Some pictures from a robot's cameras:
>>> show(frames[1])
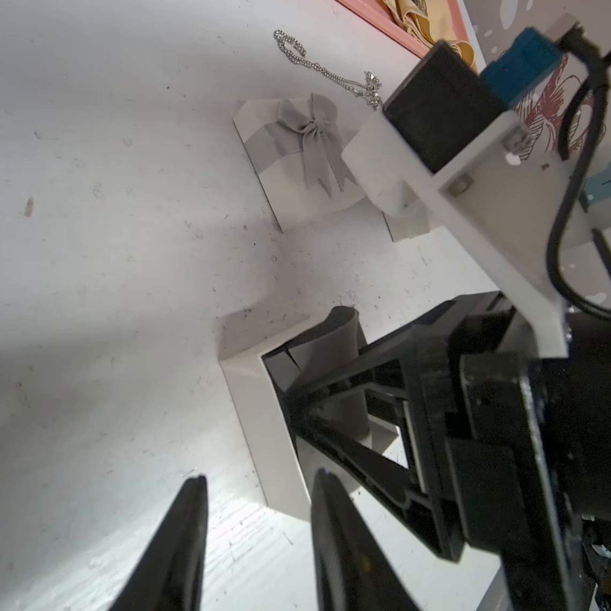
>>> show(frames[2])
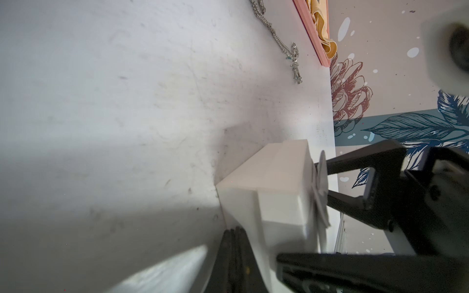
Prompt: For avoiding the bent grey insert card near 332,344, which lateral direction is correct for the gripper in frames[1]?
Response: left

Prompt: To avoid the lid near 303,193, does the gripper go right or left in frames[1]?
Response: left

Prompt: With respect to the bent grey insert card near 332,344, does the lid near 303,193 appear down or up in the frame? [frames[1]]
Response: up

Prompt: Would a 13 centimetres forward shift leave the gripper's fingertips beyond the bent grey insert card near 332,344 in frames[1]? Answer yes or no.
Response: Yes.

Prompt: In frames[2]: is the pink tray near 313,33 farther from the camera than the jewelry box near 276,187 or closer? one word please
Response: farther

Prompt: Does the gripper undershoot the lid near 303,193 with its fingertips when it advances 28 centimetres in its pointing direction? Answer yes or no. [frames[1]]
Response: No.

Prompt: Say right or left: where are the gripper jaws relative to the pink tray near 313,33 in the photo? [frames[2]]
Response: left

